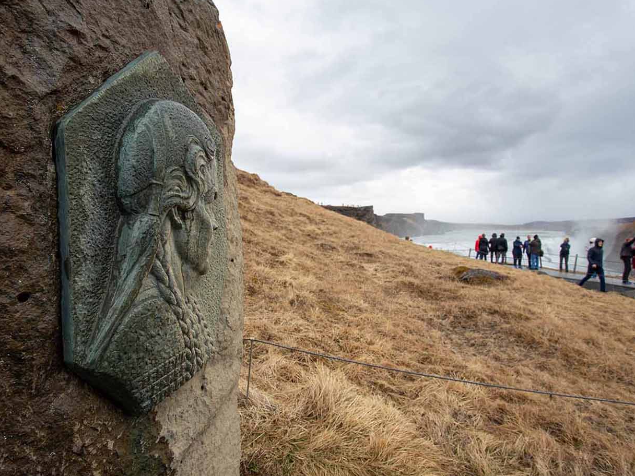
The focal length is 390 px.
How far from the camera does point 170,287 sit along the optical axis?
1.16m

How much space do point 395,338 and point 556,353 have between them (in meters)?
2.27

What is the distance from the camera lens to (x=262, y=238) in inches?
329

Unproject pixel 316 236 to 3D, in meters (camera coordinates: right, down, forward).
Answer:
(-0.04, -0.03, 10.77)

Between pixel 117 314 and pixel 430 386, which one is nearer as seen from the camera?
pixel 117 314

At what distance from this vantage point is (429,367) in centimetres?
447

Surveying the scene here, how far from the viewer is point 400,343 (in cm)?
504

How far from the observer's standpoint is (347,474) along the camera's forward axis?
239cm

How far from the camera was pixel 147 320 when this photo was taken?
107 cm

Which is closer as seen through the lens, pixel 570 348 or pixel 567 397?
pixel 567 397

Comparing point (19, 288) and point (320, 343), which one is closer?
point (19, 288)

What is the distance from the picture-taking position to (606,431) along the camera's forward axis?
12.0ft

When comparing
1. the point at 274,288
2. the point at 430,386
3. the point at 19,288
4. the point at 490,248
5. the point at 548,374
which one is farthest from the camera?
the point at 490,248

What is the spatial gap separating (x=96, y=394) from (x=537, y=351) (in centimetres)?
588

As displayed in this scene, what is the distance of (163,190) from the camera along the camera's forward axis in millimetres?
1113

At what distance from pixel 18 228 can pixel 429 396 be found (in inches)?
142

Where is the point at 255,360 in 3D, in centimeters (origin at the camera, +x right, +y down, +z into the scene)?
(-59, 117, 376)

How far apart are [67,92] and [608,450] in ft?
14.2

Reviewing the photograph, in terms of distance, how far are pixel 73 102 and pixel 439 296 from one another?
24.3 feet

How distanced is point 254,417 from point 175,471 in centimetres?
153

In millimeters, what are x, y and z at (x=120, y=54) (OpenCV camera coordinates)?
(-603, -562, 1182)

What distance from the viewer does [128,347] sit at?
3.39 feet

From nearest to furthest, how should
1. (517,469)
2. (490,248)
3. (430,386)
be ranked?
(517,469) → (430,386) → (490,248)
